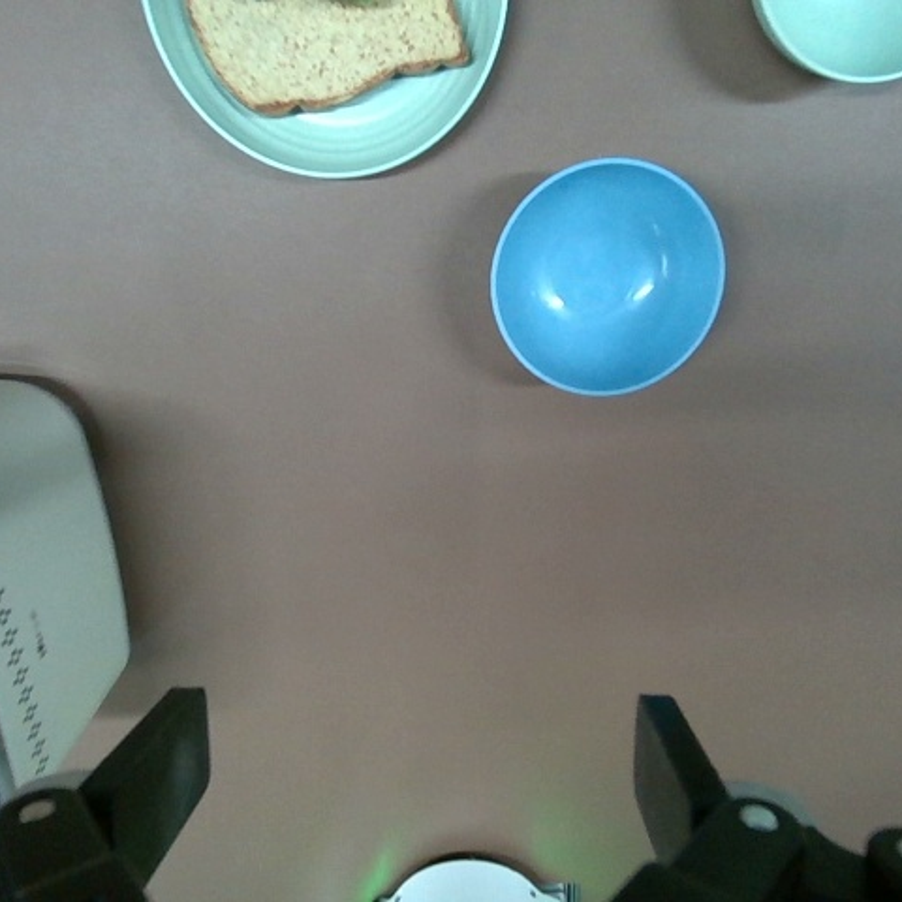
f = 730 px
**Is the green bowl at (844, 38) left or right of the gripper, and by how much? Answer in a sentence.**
The arm's lateral step to align the jaws with the green bowl at (844, 38) is 222 mm right.

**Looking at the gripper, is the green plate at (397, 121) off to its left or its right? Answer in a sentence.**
Measured against the claw, the green plate at (397, 121) lies left.

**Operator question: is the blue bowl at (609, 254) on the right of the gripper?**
Yes.

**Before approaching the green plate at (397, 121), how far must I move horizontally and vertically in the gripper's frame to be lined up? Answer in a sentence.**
The alignment correction needed for the green plate at (397, 121) in the tool frame is 32 mm left and 239 mm up.

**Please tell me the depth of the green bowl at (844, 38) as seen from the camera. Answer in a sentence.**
Measured from the camera, the green bowl at (844, 38) is 408 mm away.

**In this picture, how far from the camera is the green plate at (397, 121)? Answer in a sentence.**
From the look of it, the green plate at (397, 121) is 432 mm from the camera.

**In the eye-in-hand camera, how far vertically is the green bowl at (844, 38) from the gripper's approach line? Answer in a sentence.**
Measured in the wrist cam image, the green bowl at (844, 38)'s vertical distance from the end effector's aim line is 277 mm up.

